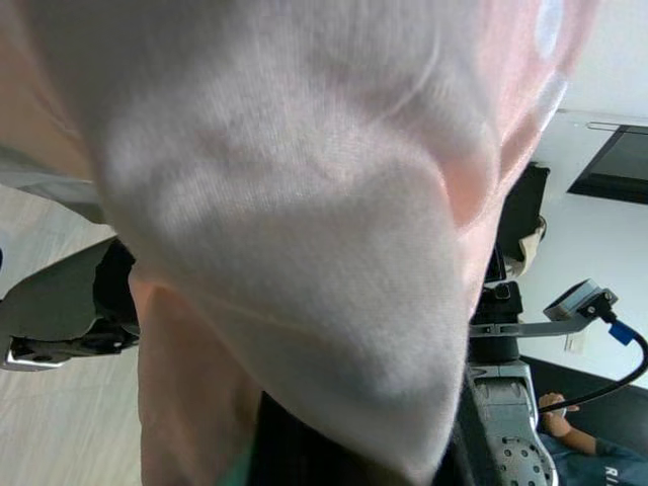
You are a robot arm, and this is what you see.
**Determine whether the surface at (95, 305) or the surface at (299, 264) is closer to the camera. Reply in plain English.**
Going with the surface at (299, 264).

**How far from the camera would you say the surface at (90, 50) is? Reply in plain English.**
I'd estimate 6.0 cm.

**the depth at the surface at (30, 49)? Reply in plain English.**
Roughly 6.5 cm from the viewpoint.

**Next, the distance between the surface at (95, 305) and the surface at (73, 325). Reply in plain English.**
The distance is about 3.7 cm.

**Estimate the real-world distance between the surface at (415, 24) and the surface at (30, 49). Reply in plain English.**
My estimate is 6.0 cm.

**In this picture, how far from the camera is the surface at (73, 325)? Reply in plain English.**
Approximately 33.7 cm.

